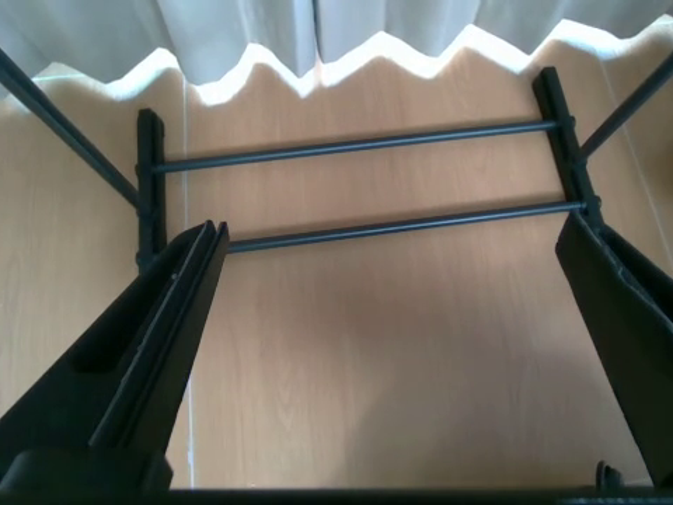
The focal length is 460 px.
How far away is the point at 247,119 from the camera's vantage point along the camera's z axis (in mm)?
895

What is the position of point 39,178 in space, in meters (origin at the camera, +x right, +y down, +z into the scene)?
(-0.548, -0.137, 0.871)

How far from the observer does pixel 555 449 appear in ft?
2.25

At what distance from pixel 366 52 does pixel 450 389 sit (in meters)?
0.66

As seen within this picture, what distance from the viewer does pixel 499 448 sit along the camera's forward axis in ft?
2.26

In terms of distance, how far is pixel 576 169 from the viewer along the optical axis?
80.1cm

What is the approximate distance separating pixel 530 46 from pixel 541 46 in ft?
0.17

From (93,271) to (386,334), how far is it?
512 mm

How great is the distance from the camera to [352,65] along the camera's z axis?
920 mm

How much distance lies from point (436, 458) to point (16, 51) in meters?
0.97

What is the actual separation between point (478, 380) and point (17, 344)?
75.1cm

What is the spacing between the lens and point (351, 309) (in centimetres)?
76.8

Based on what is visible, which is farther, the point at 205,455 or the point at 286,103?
the point at 286,103

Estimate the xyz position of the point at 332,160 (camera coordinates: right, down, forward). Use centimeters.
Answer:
(-0.7, -17.2, 85.9)

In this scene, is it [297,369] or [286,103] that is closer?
[297,369]

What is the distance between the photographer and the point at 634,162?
83.8 cm

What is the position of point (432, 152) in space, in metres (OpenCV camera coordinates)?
(0.179, -0.189, 0.857)

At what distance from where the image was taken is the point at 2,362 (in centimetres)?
76.5

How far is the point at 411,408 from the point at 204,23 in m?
0.71

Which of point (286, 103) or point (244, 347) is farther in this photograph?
point (286, 103)

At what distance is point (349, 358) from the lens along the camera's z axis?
0.74 m
